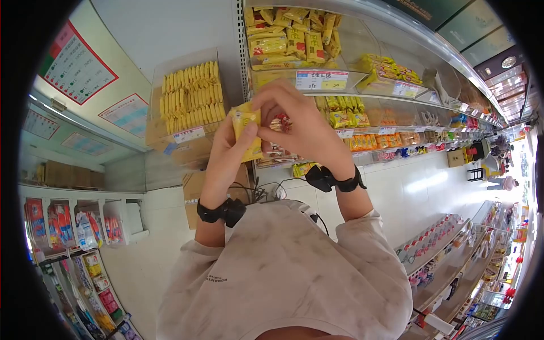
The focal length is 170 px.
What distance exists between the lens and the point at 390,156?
50.59 inches

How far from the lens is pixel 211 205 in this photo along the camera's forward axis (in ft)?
0.970

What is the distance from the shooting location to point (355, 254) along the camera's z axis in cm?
28.8

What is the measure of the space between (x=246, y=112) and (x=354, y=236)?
0.297 meters

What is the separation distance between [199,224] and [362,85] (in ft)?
1.634

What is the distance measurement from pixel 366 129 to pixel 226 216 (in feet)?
2.123

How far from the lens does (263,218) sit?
44.8 centimetres

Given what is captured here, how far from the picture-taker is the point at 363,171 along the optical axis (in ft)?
5.482

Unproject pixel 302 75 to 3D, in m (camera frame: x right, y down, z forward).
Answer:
(0.031, -0.172, 0.267)

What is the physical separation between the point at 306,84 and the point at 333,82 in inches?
2.16

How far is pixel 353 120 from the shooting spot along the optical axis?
0.619 m

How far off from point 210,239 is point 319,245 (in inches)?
9.18

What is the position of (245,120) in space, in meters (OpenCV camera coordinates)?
(-0.056, -0.076, 0.238)

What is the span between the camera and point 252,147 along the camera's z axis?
27.2 cm

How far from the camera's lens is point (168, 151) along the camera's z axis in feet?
2.227

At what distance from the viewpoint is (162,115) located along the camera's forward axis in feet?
1.520

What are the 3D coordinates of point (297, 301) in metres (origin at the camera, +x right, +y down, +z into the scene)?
(0.018, 0.165, 0.182)

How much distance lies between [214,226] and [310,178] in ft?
0.728
